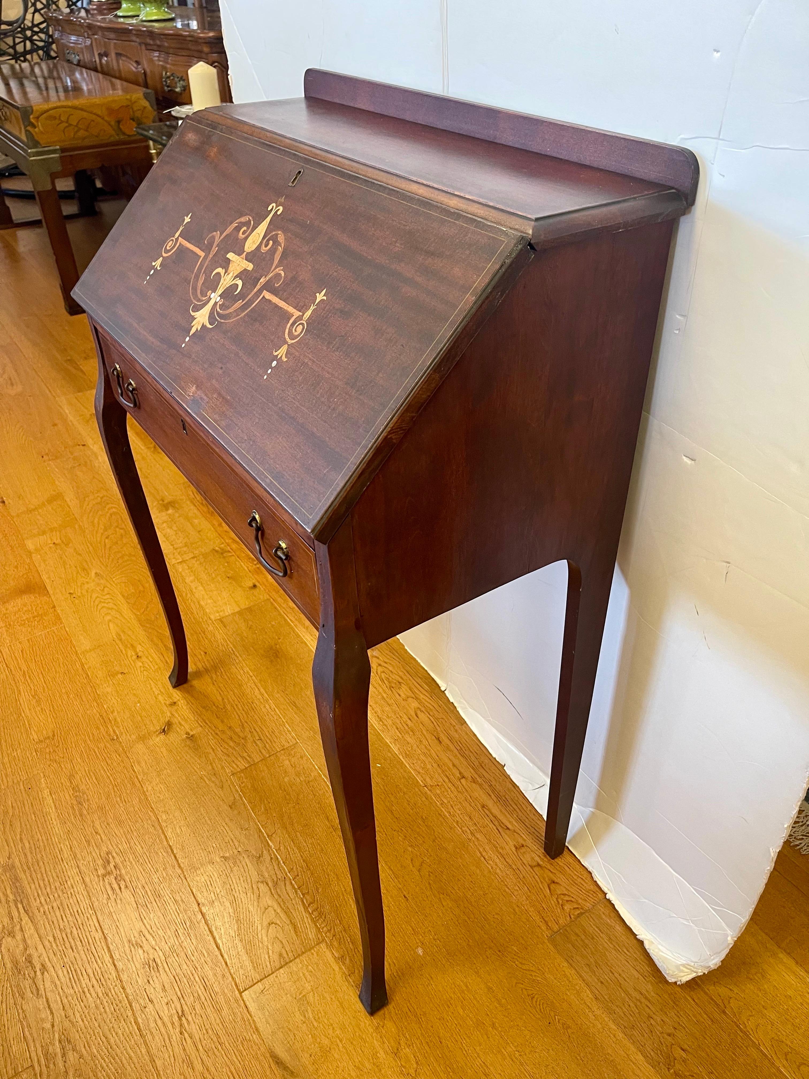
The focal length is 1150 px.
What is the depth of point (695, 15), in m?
1.225
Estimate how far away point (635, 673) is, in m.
1.670
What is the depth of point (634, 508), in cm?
153.7
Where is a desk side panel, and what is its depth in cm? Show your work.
Position in the image: (518, 438)
Edge pixels: (369, 645), (667, 221)
Apparent span = √((667 − 369)² + (645 − 221)²) = 518 px
Physical span ≈ 58.5 cm
Depth = focal length × physical span / apparent span = 1150 × 58.5 / 518 = 129.9 cm
